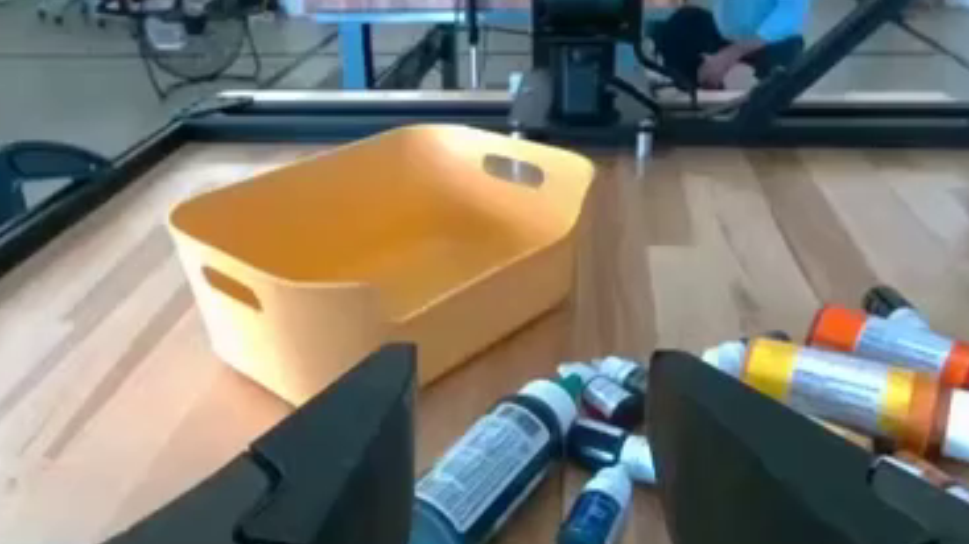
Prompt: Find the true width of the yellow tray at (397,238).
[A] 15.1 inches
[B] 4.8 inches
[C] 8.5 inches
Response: C

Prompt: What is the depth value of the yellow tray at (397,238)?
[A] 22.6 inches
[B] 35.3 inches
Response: A

